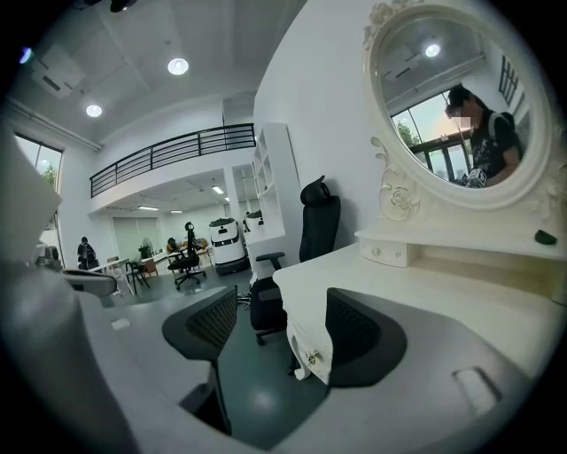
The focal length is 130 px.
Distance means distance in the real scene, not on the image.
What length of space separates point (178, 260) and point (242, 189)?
285.2 centimetres

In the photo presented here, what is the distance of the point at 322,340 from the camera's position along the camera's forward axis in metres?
0.171

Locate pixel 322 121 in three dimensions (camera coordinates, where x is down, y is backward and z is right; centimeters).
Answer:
(-65.6, -72.5, 25.3)

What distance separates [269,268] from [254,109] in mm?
3716

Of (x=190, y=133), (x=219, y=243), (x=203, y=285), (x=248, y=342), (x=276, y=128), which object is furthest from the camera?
(x=190, y=133)

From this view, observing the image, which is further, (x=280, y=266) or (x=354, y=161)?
(x=280, y=266)

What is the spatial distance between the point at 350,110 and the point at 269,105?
1702mm

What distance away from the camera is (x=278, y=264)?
3.633ft

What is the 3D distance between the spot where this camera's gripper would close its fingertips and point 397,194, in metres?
0.463

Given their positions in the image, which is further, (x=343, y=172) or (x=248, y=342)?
(x=248, y=342)

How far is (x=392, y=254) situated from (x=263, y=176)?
5.715 feet

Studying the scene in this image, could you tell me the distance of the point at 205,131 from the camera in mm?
2900

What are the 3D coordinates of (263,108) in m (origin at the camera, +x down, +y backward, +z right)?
(-2.075, -1.969, -0.344)

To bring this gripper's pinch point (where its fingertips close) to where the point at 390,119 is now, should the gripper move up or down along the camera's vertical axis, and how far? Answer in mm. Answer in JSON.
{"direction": "up", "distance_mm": 392}

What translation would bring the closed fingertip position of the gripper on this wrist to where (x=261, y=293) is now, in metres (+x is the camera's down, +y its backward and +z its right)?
(0.255, -0.449, -0.086)

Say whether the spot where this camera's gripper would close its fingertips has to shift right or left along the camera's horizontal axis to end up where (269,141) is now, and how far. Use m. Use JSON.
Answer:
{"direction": "left", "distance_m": 0.117}

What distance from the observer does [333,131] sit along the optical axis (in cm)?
66.4

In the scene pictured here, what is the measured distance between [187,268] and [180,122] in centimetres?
391.3

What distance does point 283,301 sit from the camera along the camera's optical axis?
30.5 centimetres

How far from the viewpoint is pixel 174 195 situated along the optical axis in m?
3.691

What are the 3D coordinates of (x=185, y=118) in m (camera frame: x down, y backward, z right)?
(-3.024, -2.740, -2.781)

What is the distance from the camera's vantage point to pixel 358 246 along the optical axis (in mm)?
530

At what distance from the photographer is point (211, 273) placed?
98.28 inches

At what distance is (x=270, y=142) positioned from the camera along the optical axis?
117.5 cm

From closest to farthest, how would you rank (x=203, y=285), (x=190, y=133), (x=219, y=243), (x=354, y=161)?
(x=354, y=161) < (x=203, y=285) < (x=219, y=243) < (x=190, y=133)

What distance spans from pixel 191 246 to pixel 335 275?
2608mm

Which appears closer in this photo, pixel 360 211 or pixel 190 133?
pixel 360 211
